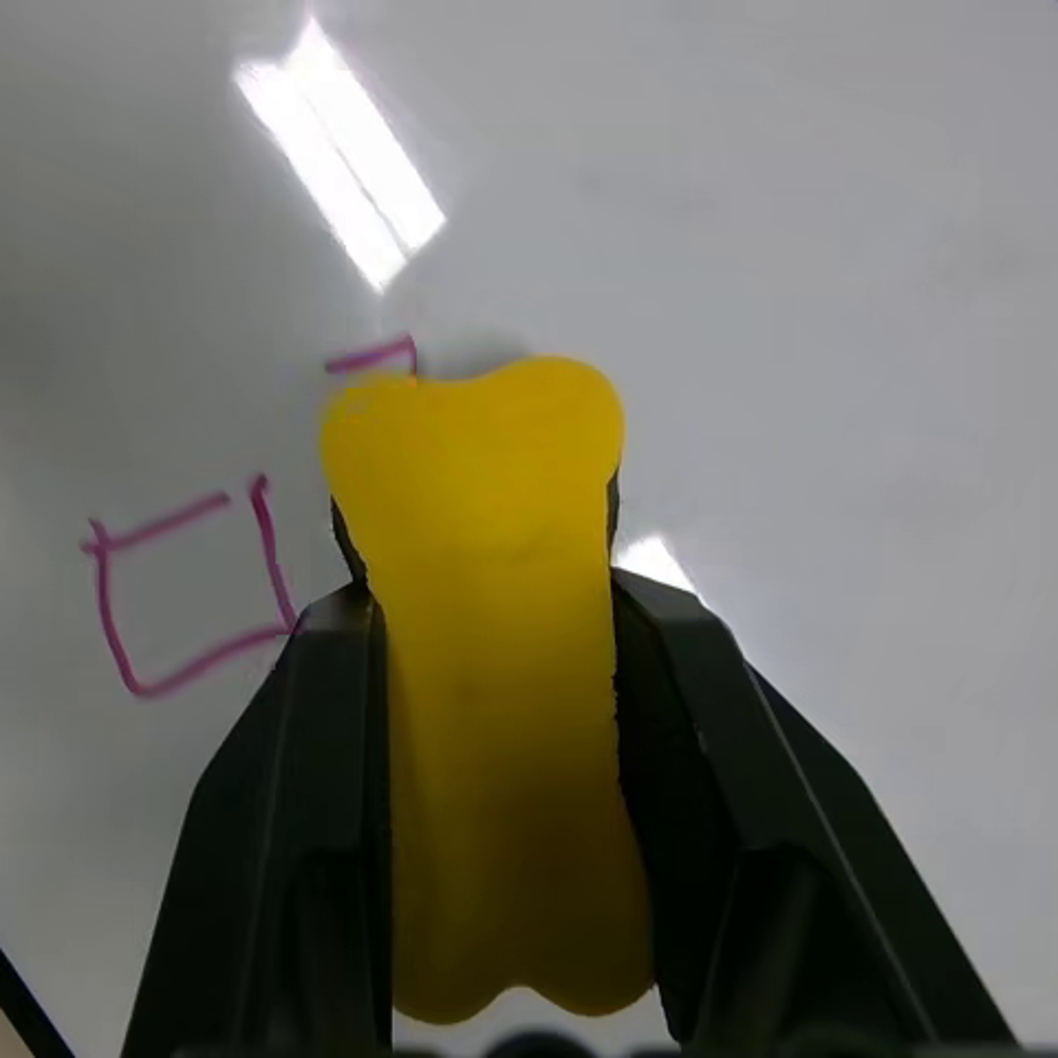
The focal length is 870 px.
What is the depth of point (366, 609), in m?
0.085
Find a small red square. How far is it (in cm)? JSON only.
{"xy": [186, 591], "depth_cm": 11.7}
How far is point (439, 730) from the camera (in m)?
0.082
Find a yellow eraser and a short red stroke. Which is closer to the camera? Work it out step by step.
Yellow eraser: at (483, 664), depth ≈ 8.3 cm
Short red stroke: at (369, 355), depth ≈ 11.5 cm
Compare the depths: 8.3 < 11.5
Answer: yellow eraser
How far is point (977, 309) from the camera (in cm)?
11.4
